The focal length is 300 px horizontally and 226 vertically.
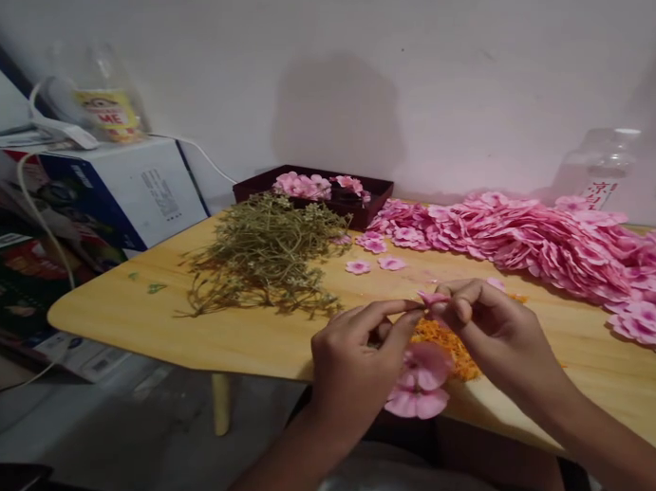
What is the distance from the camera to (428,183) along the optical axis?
23.07 inches

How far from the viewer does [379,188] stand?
1.979 feet

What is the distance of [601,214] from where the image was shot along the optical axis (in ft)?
1.240

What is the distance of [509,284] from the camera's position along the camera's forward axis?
0.382m

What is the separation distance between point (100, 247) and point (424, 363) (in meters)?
0.933

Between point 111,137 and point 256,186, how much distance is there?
381 millimetres

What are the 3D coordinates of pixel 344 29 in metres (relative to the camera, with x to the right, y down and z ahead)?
(0.027, -0.448, 0.451)

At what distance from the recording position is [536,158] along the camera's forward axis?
1.508ft

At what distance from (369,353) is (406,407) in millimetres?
63

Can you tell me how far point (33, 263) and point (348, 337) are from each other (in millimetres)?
1005

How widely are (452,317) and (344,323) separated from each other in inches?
3.05

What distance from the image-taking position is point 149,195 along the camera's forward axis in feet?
2.509

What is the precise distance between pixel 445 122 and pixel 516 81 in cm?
12.8

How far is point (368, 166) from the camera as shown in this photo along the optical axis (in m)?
0.616

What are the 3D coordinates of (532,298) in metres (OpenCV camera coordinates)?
(0.268, 0.093, 0.355)

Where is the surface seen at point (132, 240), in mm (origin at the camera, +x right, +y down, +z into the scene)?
(-440, -18, 799)

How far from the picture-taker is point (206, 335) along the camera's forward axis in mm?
361

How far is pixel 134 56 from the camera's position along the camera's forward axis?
654 millimetres
